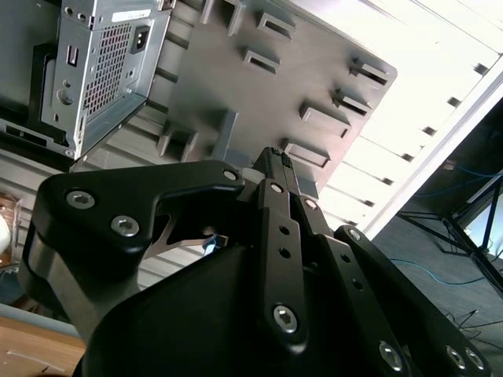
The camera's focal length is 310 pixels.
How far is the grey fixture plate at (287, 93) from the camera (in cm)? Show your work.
Actual span ≈ 21.7 cm
Edges: (182, 60), (363, 125)
Span in pixels = √((363 − 182)² + (125 − 60)²) = 192 px
Distance from the camera = focal length × actual span ÷ span in pixels = 310 × 21.7 ÷ 192 = 35.0 cm
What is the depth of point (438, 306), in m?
1.777
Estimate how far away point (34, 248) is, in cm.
7.8
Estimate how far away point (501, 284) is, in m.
1.043
